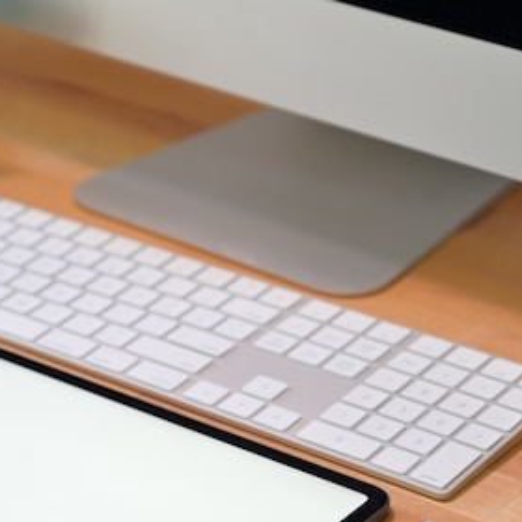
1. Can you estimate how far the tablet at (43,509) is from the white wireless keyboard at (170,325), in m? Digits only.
0.17
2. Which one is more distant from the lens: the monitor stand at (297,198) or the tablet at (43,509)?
monitor stand
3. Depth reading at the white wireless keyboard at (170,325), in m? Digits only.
1.24
